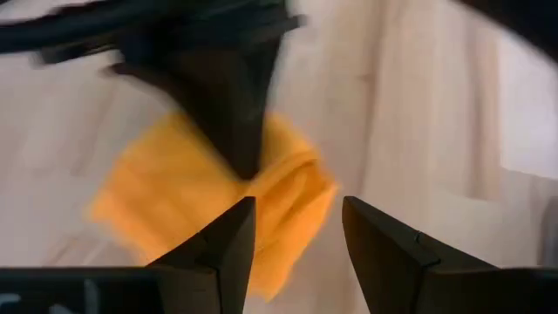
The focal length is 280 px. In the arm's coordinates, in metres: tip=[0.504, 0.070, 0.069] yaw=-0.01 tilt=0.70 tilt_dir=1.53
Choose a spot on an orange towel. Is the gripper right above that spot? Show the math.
Orange towel: at (171, 188)
Going straight down, the gripper lands at: (294, 219)
Gap right in the picture ≈ -0.060 m
Gap up in the picture ≈ 0.012 m
Picture right, in the arm's axes = (cos(yaw), sin(yaw)) = (cos(-0.01), sin(-0.01)) = (1.000, -0.010)
Picture up, in the arm's axes = (-sin(yaw), cos(yaw)) = (0.010, 1.000)
Move = gap right · picture right + gap up · picture up = -0.060 · (1.000, -0.010) + 0.012 · (0.010, 1.000) = (-0.060, 0.013) m
Goal = tip + move = (0.504, 0.070) + (-0.060, 0.013) = (0.444, 0.083) m
Length of the move = √((-0.060)² + 0.013²) = 0.061 m
Lined up (within 0.02 m)? 0.061 ≥ 0.02, so no
